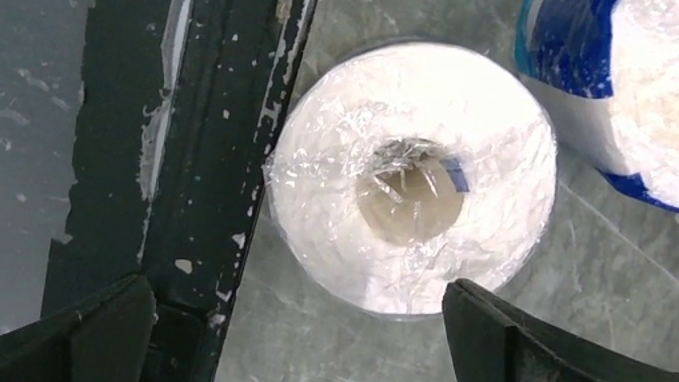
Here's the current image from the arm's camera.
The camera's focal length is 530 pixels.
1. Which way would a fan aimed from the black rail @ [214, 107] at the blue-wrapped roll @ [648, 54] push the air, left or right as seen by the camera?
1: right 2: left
1
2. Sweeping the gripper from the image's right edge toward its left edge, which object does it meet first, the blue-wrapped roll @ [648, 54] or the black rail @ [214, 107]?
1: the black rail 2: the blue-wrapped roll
2
